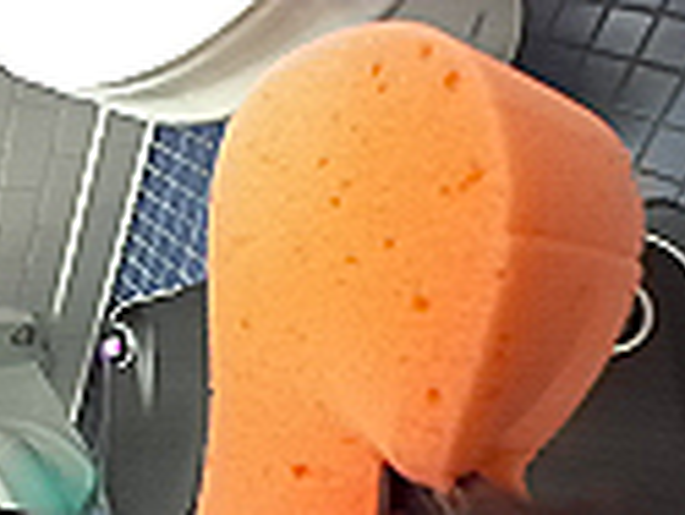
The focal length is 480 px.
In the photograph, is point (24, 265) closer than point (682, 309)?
No

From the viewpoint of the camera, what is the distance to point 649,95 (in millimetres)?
534

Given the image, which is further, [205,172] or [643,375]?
[205,172]

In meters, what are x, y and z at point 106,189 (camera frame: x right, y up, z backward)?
(-0.499, 0.145, -1.008)

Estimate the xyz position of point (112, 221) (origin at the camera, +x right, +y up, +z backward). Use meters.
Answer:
(-0.510, 0.079, -1.054)

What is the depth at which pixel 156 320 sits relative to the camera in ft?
1.910

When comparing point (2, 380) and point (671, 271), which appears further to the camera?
point (2, 380)

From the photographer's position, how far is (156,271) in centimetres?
102.1

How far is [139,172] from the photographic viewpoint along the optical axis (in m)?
1.047

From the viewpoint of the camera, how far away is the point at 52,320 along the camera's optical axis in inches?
41.37

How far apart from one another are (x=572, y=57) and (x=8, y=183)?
934 millimetres

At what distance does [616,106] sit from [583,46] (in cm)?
8.5

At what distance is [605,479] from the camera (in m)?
0.305

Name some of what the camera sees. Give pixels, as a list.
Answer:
- sponge (424, 260)

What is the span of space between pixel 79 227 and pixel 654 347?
1.035 metres

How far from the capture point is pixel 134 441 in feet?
1.919

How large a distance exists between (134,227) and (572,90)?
2.934ft

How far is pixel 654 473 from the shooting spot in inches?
11.49
